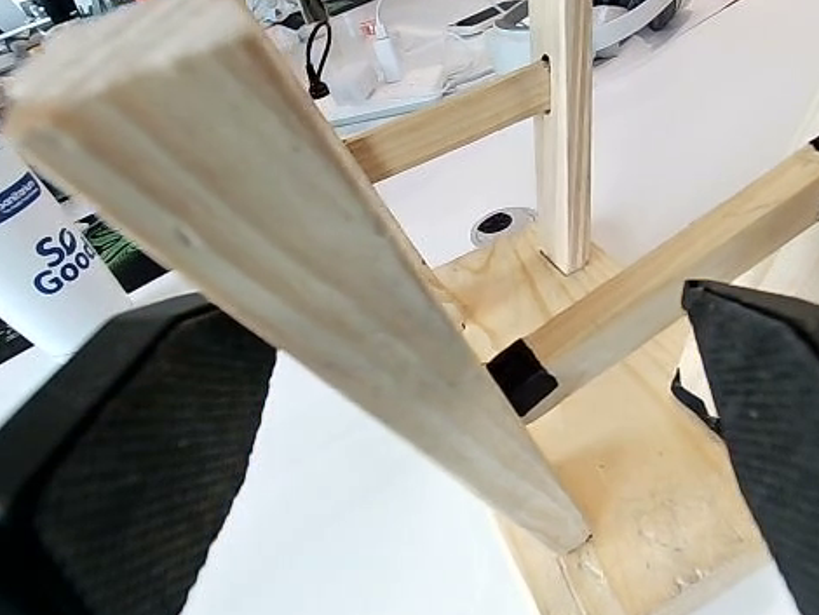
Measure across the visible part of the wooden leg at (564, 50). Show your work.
Real span ≈ 2.6 cm
Opposite edges: (534, 52), (592, 49)
Span in pixels = √((592 − 534)² + (52 − 49)²) = 58 px
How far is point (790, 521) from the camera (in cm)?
6.7
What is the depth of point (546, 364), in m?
0.14
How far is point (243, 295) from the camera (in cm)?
6.6
